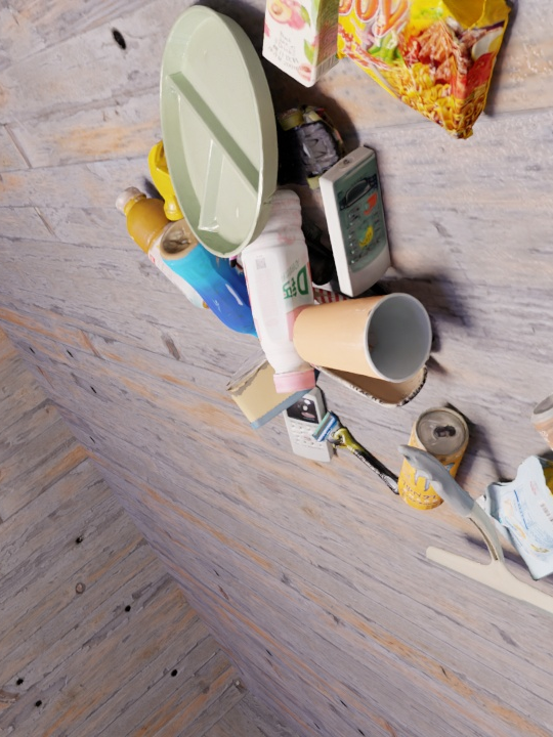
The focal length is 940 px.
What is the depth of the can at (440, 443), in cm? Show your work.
Edge pixels: (449, 407), (415, 508)
Physical size: about 11.5 cm
Size in the image = sqrt((449 - 415)^2 + (508 - 407)^2) = 107 px
Distance from the camera = focal length * physical size / size in the image = 940 * 11.5 / 107 = 101.0 cm
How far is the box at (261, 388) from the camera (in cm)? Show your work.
Edge pixels: (253, 428), (305, 391)
Physical size: about 7.3 cm
Size in the image = sqrt((305 - 253)^2 + (428 - 391)^2) = 64 px
Distance from the camera = focal length * physical size / size in the image = 940 * 7.3 / 64 = 107.2 cm
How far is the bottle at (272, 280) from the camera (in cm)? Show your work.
Edge pixels: (275, 191), (306, 391)
Physical size: about 20.1 cm
Size in the image = sqrt((306 - 275)^2 + (391 - 191)^2) = 202 px
Distance from the camera = focal length * physical size / size in the image = 940 * 20.1 / 202 = 93.5 cm
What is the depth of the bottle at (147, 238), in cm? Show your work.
Edge pixels: (135, 187), (192, 304)
Physical size: about 16.4 cm
Size in the image = sqrt((192 - 135)^2 + (304 - 187)^2) = 130 px
Distance from the camera = focal length * physical size / size in the image = 940 * 16.4 / 130 = 118.6 cm
